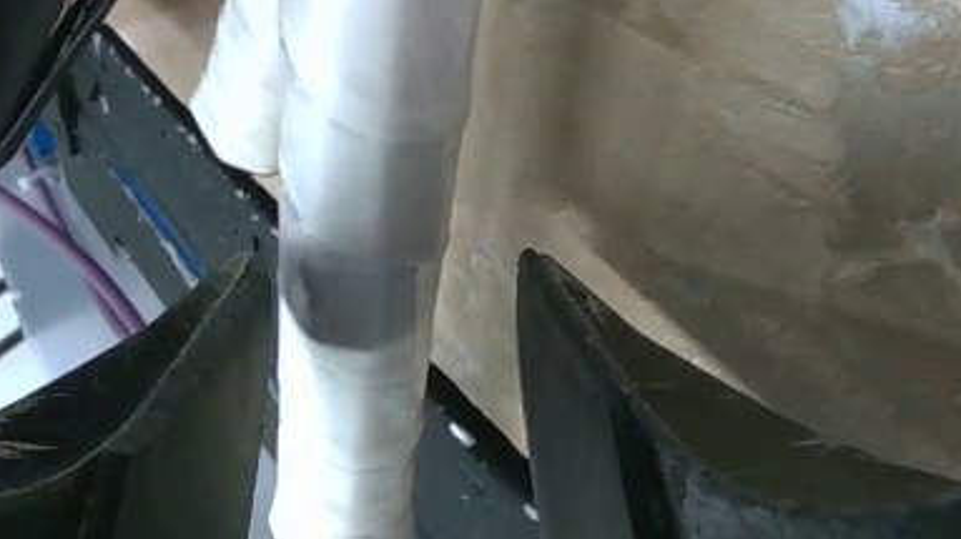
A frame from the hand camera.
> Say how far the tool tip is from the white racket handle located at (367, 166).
About 3.1 cm.
